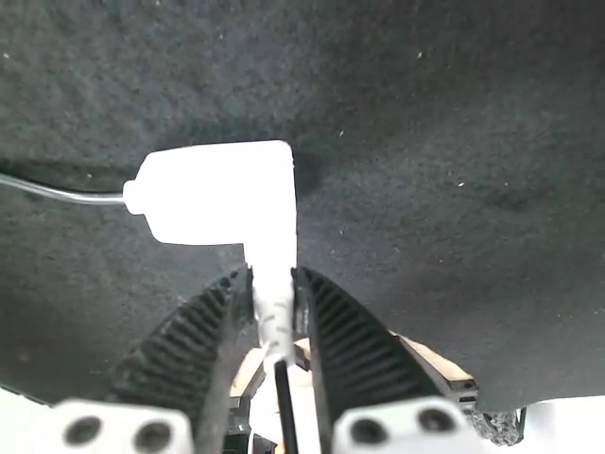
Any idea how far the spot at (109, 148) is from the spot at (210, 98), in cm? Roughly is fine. It's about 4 cm.
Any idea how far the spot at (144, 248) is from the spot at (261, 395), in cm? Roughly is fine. It's about 12 cm.
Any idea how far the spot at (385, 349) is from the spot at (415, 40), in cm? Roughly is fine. It's about 8 cm.
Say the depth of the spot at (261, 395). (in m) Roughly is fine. Close to 0.25 m.
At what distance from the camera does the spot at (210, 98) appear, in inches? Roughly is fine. That's 5 in.
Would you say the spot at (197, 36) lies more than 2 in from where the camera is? yes
